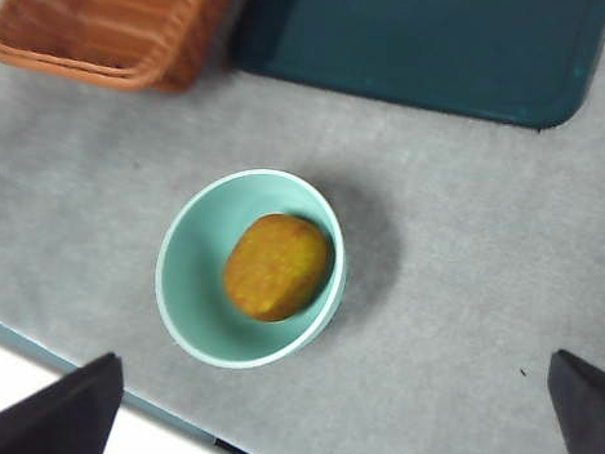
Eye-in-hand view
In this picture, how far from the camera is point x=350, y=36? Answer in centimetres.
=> 42.8 centimetres
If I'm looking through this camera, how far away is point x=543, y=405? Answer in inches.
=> 12.3 inches
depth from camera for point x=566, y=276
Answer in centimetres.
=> 32.8 centimetres
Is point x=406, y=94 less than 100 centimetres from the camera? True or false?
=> true
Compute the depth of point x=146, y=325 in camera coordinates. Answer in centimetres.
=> 42.2 centimetres
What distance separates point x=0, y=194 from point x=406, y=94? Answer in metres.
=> 0.352 metres
